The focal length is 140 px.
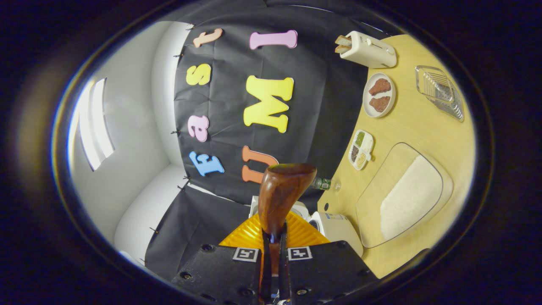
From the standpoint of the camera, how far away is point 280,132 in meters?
0.831

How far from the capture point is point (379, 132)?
388 millimetres

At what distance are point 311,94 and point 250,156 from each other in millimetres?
603

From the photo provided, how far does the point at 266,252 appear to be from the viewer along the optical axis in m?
0.070

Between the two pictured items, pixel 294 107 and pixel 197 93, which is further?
pixel 197 93

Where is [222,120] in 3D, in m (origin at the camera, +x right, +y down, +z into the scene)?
(-0.356, -0.270, 0.892)

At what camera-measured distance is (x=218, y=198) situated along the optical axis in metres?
1.030

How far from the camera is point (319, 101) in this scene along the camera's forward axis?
66.1cm

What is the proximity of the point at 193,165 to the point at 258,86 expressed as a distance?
94.6 centimetres

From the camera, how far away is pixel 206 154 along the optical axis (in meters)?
1.026

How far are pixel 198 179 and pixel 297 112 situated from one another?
1069mm

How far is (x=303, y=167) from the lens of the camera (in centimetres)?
8.5

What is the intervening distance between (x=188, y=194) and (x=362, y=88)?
5.454 ft

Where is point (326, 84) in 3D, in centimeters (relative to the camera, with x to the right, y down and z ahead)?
(29.2, -42.6, 59.5)

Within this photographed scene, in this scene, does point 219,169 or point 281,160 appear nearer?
point 281,160

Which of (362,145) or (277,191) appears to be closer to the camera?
(277,191)

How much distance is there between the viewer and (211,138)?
0.965m

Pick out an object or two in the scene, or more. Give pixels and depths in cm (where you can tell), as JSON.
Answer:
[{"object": "cooker", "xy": [334, 227]}, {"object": "white toaster", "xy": [368, 48]}, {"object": "spoon", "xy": [281, 195], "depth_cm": 8.1}, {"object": "small bottle", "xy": [324, 183], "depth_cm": 62.5}, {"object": "wire chopstick holder", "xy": [441, 91]}]
